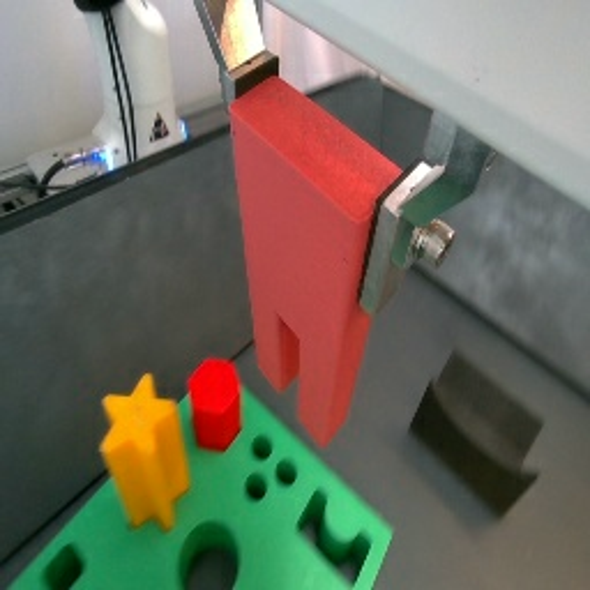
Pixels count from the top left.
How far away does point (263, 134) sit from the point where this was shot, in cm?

Close to 12.6 centimetres.

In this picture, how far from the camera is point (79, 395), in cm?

37.7 centimetres from the camera.

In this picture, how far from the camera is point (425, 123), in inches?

Around 25.8 inches.

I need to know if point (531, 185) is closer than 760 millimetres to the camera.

yes

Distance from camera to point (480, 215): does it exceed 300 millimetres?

yes

